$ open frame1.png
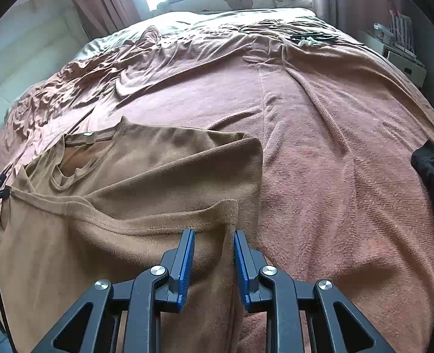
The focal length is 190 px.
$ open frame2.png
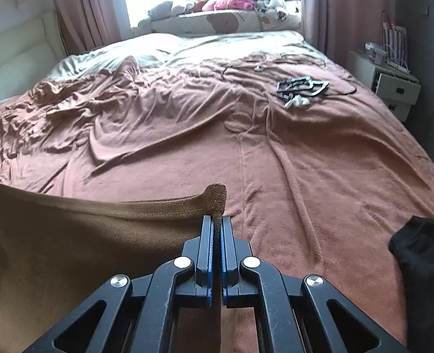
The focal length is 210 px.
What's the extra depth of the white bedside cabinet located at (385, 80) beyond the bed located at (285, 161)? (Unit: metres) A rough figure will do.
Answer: 0.56 m
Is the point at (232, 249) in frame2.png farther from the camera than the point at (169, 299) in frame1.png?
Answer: yes
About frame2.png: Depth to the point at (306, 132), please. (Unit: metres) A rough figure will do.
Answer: 0.34 m
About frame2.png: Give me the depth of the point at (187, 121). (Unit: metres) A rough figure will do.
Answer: 0.39 m
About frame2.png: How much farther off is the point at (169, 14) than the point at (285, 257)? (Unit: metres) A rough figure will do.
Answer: 0.92 m
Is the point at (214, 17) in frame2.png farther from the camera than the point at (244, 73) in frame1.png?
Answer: yes
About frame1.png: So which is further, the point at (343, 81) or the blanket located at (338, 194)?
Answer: the point at (343, 81)
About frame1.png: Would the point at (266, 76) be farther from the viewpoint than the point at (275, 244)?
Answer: yes
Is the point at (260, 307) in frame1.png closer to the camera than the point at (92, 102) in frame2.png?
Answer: yes
